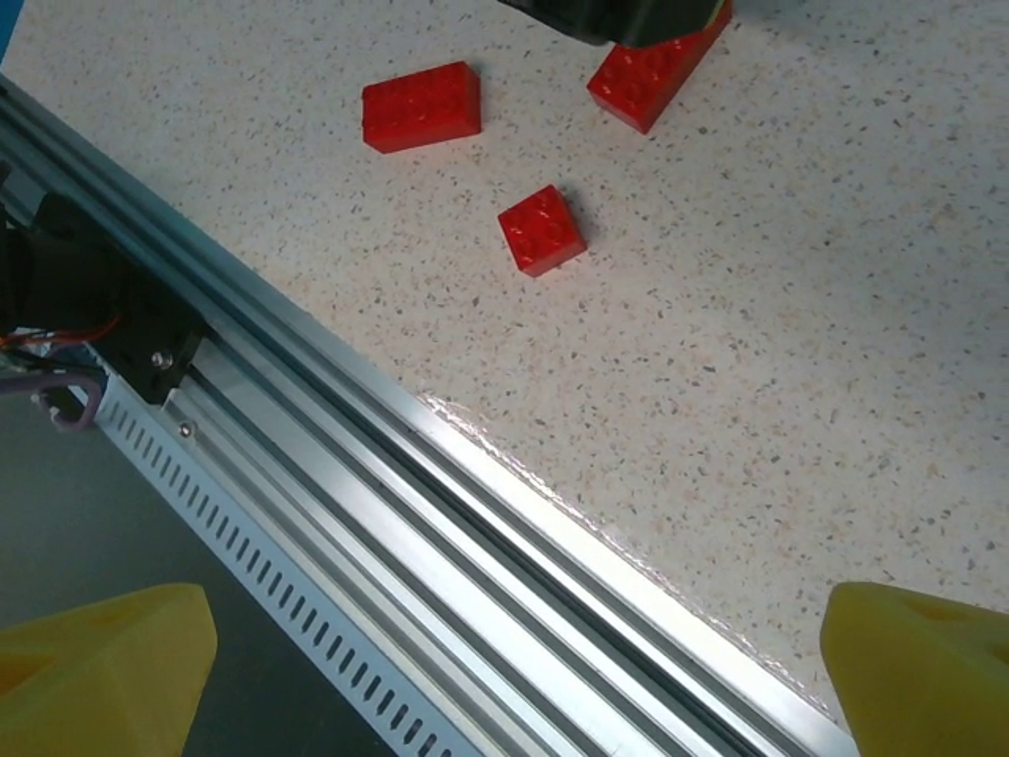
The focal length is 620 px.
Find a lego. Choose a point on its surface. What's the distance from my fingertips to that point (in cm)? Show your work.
Where the fingertips would meet: pixel (516, 614), depth ≈ 9.3 cm
Lego: pixel (429, 106), depth ≈ 32.0 cm
Ahead = object depth - fingertip depth = 32.0 - 9.3 = 22.7 cm
Right of the fingertips ≈ -4.2 cm
Down from the fingertips ≈ -18.0 cm
Straight-line distance = sqrt(ahead^2 + right^2 + down^2) = sqrt(22.7^2 + (-4.2)^2 + (-18.0)^2) = 29.3 cm
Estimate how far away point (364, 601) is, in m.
0.352
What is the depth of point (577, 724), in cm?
30.0
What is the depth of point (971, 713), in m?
0.065
